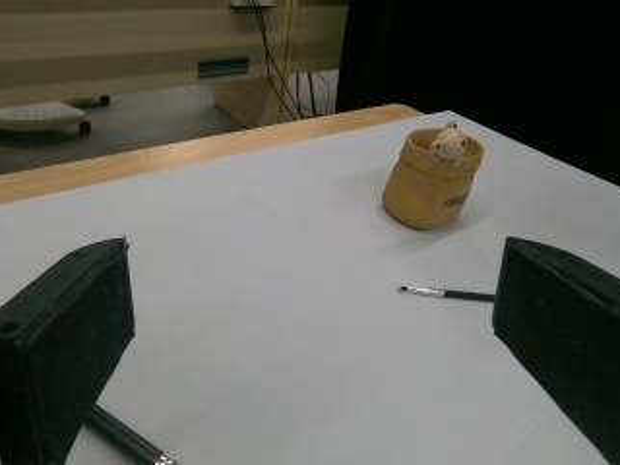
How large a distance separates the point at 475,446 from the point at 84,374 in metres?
0.250

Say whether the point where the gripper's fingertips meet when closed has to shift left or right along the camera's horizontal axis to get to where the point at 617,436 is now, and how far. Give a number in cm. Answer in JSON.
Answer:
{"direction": "right", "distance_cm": 4.9}

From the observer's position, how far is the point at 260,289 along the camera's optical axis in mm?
331

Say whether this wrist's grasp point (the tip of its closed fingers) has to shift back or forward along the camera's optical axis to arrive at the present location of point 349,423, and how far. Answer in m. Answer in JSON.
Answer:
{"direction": "forward", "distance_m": 0.139}

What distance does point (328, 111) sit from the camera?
205.3 cm

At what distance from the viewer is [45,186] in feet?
1.405

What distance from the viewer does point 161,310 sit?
0.975ft

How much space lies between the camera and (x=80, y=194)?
0.395 m

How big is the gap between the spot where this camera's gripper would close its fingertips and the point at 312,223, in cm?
29.8

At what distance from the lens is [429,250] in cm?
40.4

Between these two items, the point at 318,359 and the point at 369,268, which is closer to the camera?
the point at 318,359

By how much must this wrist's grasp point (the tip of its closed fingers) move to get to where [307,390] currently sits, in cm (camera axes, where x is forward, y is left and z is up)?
(15.2, 0.1, -9.2)

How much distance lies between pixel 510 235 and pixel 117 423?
39.2 centimetres

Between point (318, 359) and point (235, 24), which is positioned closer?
point (318, 359)

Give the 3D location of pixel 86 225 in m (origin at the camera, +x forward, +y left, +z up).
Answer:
(0.359, 0.201, 0.006)

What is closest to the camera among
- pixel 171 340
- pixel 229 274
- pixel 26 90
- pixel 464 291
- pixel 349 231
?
pixel 171 340

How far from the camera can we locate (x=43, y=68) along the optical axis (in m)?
1.205

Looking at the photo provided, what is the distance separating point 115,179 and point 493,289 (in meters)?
0.402

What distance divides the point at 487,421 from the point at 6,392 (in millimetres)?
278

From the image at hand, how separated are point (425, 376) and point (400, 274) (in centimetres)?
10.2

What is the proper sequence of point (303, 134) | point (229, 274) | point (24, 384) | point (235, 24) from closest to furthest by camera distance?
point (24, 384)
point (229, 274)
point (303, 134)
point (235, 24)

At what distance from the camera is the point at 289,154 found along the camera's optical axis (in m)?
0.524

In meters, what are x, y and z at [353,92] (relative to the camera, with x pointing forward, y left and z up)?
(1.644, -0.164, 0.542)

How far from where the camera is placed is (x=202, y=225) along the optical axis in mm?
385

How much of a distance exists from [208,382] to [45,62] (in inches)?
52.92

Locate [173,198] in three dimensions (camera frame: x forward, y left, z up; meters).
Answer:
(0.412, 0.138, 0.034)

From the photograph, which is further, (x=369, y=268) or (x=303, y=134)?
(x=303, y=134)
